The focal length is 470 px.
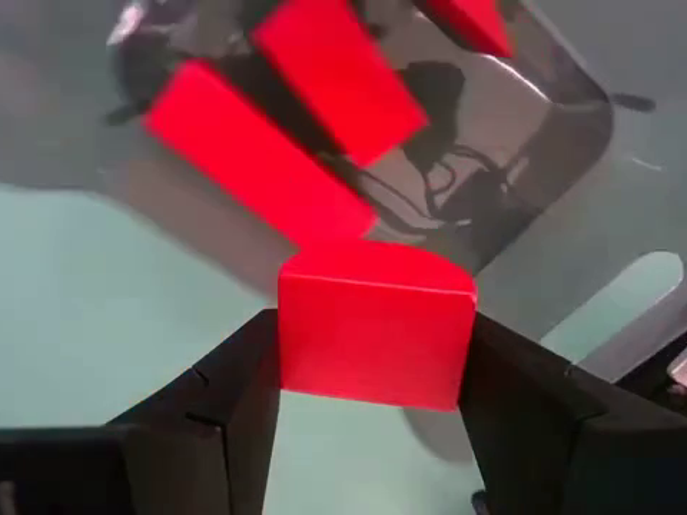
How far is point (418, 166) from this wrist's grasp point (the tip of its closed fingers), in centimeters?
10.4

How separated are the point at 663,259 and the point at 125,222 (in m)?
0.245

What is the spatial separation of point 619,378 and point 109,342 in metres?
0.264

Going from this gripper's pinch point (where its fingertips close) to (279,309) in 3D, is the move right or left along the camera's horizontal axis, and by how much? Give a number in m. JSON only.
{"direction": "left", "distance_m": 0.021}

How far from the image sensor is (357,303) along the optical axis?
0.297ft

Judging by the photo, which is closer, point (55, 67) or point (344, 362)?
point (344, 362)

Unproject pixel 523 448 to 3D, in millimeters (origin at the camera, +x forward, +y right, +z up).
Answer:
(74, 28, -30)

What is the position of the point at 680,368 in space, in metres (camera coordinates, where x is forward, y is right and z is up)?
(0.229, 0.164, -0.054)

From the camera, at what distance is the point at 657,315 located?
0.229 meters

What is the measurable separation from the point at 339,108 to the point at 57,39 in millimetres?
111

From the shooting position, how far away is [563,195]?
0.656 feet

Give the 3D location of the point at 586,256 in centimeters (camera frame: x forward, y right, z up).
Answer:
(21.4, 11.0, 0.0)

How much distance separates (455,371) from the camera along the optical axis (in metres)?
0.094

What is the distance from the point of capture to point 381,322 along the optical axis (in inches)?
3.61

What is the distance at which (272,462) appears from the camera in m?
0.273

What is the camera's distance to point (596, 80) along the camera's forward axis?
0.593ft

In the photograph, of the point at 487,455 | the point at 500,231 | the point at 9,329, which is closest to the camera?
the point at 487,455

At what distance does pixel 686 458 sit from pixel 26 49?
224 millimetres

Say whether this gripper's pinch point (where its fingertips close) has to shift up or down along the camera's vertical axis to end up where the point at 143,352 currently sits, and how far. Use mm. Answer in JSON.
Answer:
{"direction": "down", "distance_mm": 30}

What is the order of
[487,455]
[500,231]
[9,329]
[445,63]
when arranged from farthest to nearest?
[9,329]
[500,231]
[445,63]
[487,455]

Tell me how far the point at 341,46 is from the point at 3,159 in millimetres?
150

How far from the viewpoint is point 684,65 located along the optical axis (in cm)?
18.0

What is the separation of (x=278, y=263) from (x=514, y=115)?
0.388 feet

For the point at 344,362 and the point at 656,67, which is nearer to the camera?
the point at 344,362

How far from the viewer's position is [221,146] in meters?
0.171

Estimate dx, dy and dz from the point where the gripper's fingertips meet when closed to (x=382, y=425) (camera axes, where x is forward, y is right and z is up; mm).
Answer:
(151, 14, -75)

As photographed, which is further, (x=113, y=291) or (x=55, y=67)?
(x=113, y=291)
